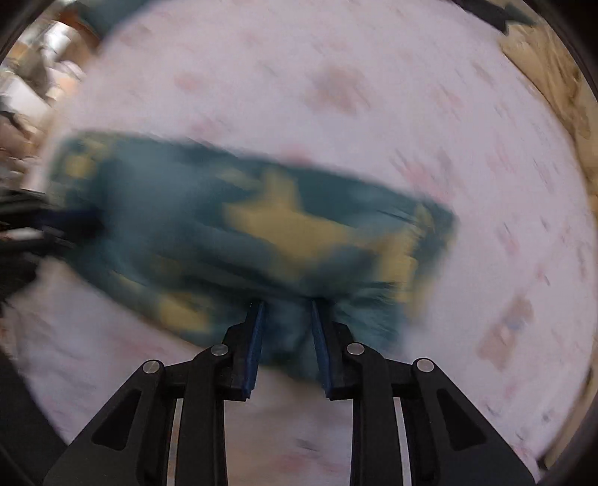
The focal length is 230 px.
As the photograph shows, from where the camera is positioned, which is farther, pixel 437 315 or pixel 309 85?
pixel 309 85

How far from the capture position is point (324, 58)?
163 mm

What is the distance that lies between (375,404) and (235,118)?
0.613ft

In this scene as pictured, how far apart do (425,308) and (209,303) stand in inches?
5.00

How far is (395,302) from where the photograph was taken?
0.376 ft

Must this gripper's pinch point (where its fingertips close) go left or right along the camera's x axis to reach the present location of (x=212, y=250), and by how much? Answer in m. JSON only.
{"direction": "left", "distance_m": 0.042}

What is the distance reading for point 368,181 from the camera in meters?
0.137

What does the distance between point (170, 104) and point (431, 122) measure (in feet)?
0.753

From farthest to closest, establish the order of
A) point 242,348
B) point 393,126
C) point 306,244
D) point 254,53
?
point 254,53
point 393,126
point 306,244
point 242,348

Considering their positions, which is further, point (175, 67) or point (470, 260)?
point (175, 67)

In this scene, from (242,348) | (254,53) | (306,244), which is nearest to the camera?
(242,348)

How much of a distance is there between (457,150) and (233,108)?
0.183 metres

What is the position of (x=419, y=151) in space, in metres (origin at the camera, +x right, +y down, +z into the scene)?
(0.094, -0.071, 0.138)

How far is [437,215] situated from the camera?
0.129 meters

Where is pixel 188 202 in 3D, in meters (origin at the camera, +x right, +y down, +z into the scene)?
(-0.056, -0.025, 0.114)

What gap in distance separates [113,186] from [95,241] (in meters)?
0.043

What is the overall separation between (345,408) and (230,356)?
0.262 feet

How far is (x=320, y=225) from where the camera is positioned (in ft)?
0.372

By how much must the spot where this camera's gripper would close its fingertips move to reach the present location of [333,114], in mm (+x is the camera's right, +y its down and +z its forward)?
(30, -136, 19)

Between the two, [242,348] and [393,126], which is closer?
[242,348]

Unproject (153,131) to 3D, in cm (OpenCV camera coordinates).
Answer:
(-11.9, -10.1, 15.4)

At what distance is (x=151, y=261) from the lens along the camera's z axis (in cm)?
11.9

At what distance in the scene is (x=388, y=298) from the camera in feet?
0.373

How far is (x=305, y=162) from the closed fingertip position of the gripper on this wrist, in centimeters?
9.3

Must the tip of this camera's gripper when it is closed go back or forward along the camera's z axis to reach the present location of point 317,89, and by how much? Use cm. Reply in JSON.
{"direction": "forward", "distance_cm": 2.5}

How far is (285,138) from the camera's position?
145 mm

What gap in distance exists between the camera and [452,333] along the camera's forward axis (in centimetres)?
11.5
